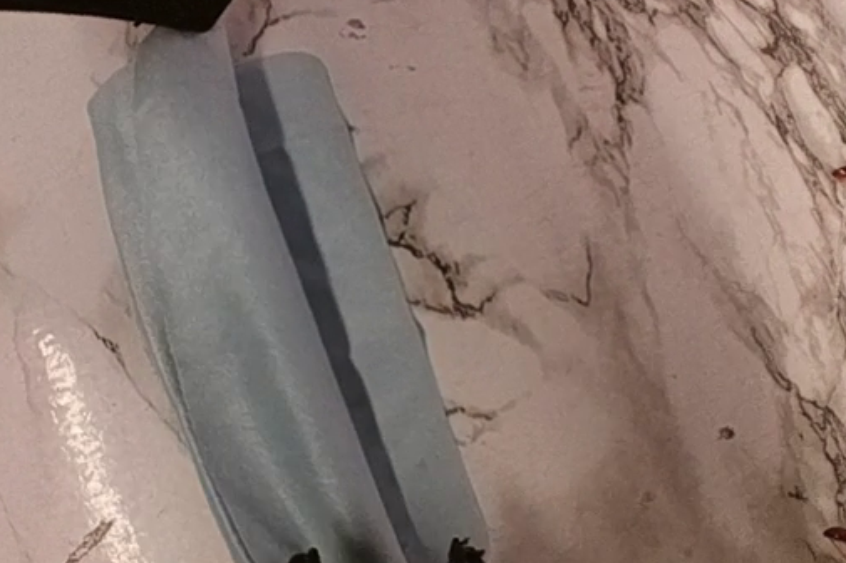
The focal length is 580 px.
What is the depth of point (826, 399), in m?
0.13
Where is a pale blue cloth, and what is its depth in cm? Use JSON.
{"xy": [285, 339], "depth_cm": 11.5}
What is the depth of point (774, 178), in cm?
14.5
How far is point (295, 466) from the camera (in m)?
0.11
